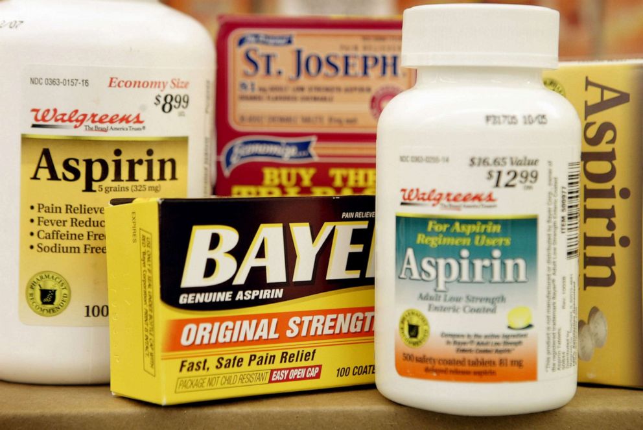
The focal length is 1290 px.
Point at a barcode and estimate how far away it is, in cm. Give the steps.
Pixel: (573, 208)
Endpoints: (570, 259), (574, 163)
Size in pixels = sqrt((574 - 570)^2 + (259 - 163)^2) = 96 px
True size ≈ 2.6 cm
Depth = focal length * true size / size in pixels = 1290 * 2.6 / 96 = 34.9 cm
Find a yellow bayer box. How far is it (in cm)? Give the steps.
Pixel: (240, 295)
Endpoints: (109, 307), (372, 285)
Size in pixels = sqrt((372 - 109)^2 + (307 - 285)^2) = 264 px
True size ≈ 7.2 cm
Depth = focal length * true size / size in pixels = 1290 * 7.2 / 264 = 35.2 cm
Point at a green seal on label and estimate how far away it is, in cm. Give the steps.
Pixel: (48, 294)
Endpoints: (38, 272), (57, 314)
Size in pixels = sqrt((57 - 38)^2 + (314 - 272)^2) = 46 px
True size ≈ 1.3 cm
Depth = focal length * true size / size in pixels = 1290 * 1.3 / 46 = 36.5 cm
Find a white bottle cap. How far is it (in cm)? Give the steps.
Pixel: (481, 35)
Endpoints: (402, 34), (557, 37)
Size in pixels = sqrt((557 - 402)^2 + (37 - 34)^2) = 155 px
True size ≈ 4.1 cm
Depth = focal length * true size / size in pixels = 1290 * 4.1 / 155 = 34.1 cm
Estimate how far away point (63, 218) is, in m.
0.371
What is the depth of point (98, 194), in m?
0.371
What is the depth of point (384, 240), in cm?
34.6
